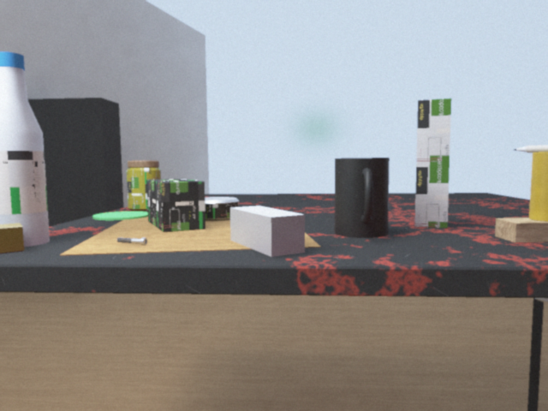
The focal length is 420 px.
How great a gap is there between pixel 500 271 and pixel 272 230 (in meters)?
0.218

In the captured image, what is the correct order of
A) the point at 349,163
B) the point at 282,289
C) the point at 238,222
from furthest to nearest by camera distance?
the point at 349,163 > the point at 238,222 > the point at 282,289

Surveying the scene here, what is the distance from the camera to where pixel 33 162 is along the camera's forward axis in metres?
0.509

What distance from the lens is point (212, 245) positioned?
1.641 feet

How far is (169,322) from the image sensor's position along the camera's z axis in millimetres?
2283

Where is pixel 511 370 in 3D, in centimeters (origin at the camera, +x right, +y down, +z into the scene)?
(97.5, 67.6, 172.4)

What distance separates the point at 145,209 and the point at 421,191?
21.56 inches

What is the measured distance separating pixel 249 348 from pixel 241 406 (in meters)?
0.471

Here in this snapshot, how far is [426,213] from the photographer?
0.623m

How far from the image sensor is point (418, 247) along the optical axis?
479 millimetres

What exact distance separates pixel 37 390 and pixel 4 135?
4.892 feet

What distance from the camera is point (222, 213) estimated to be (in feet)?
2.319

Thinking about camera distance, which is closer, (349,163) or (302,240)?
(302,240)

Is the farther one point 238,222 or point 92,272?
point 238,222

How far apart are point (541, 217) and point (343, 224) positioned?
237 mm

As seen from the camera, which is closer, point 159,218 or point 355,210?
point 355,210

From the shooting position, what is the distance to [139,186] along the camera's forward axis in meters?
0.865

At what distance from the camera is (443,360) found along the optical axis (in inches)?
71.32

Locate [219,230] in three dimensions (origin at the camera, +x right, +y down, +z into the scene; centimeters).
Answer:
(-7.9, 3.7, 60.8)

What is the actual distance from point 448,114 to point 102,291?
1.658ft

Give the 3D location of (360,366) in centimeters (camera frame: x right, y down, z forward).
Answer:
(36.5, 67.8, 176.5)

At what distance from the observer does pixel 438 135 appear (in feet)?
1.992

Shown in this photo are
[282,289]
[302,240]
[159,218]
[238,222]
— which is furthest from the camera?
[159,218]
